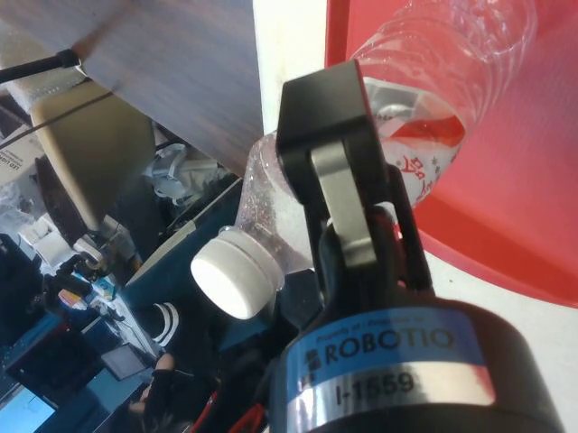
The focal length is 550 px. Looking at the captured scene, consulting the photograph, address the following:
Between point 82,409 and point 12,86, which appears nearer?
point 12,86

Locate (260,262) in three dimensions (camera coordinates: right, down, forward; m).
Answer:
(-0.012, 0.015, 0.223)

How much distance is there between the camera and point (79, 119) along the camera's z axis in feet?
5.167

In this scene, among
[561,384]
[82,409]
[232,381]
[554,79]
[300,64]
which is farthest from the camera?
[82,409]

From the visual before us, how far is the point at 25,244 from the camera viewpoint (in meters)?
2.563

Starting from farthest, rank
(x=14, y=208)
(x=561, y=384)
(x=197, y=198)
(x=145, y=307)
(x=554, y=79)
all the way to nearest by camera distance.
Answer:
(x=197, y=198) > (x=145, y=307) > (x=14, y=208) > (x=561, y=384) > (x=554, y=79)

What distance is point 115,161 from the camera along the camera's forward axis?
5.785 ft

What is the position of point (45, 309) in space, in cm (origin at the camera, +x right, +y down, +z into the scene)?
(-89.8, 30.6, 202.8)

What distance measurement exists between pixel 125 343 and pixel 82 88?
1.689 m

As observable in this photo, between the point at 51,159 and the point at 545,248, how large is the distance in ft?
4.736

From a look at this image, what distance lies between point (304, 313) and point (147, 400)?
4.262ft

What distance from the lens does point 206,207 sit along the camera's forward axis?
221.5 cm

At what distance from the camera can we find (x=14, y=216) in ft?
5.883

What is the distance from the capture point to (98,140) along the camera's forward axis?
166.3 centimetres

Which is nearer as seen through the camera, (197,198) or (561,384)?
(561,384)

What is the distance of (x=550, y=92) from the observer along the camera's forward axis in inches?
12.61

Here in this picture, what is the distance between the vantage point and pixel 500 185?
39.4cm

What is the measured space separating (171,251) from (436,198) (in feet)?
5.521

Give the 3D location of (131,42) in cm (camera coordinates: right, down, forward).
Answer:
(-19.5, -22.5, 67.6)

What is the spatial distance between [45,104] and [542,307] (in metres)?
1.396

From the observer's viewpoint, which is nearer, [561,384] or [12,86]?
[561,384]

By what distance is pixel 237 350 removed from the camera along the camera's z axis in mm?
2590
